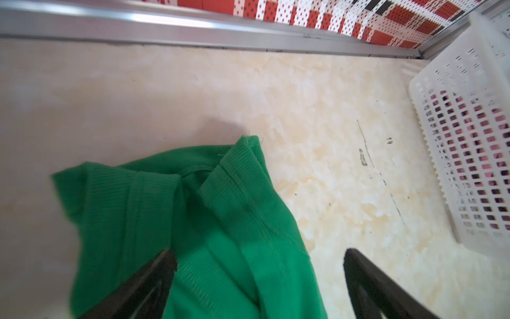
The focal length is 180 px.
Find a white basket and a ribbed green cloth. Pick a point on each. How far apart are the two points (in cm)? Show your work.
White basket: at (459, 90), depth ~ 25.9 cm
Ribbed green cloth: at (224, 240), depth ~ 12.8 cm
Difference in the image plane ~ 34.9 cm
Depth difference = 25.9 - 12.8 = 13.1 cm
Distance = sqrt(difference in the image plane**2 + depth difference**2) = sqrt(34.9**2 + 13.1**2) = 37.3 cm
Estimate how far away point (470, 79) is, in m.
0.247
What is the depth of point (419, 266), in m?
0.229
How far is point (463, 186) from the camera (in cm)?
26.5
